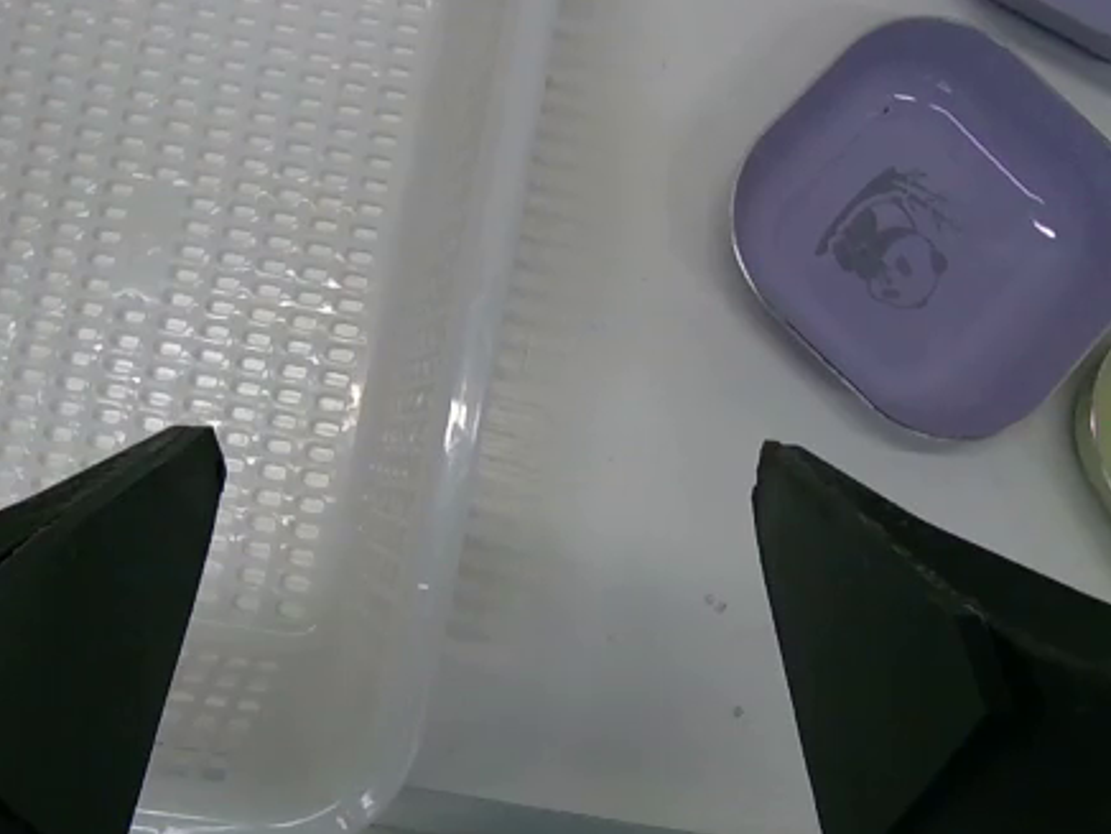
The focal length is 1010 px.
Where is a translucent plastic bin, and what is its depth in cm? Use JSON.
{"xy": [126, 44], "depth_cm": 38.6}
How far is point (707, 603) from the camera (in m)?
0.375
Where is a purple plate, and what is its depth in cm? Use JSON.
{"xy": [941, 225], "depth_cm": 40.4}
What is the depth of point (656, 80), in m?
0.404
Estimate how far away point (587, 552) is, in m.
0.374
